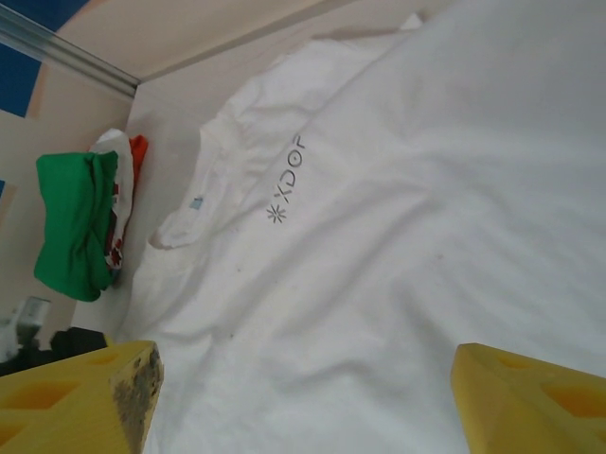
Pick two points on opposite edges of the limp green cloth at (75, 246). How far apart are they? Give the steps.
True size: about 19.3 cm
Edge pixels: (74, 298), (77, 153)
Apparent size = sqrt((77 - 74)^2 + (298 - 153)^2) = 145 px
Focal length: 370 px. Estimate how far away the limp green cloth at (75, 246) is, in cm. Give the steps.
Distance = focal length * true size / apparent size = 370 * 19.3 / 145 = 49.2 cm
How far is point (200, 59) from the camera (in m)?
0.522
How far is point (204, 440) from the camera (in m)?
0.337
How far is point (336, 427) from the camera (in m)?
0.255
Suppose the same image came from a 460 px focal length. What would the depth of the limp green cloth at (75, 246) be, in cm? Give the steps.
Distance = focal length * true size / apparent size = 460 * 19.3 / 145 = 61.2 cm
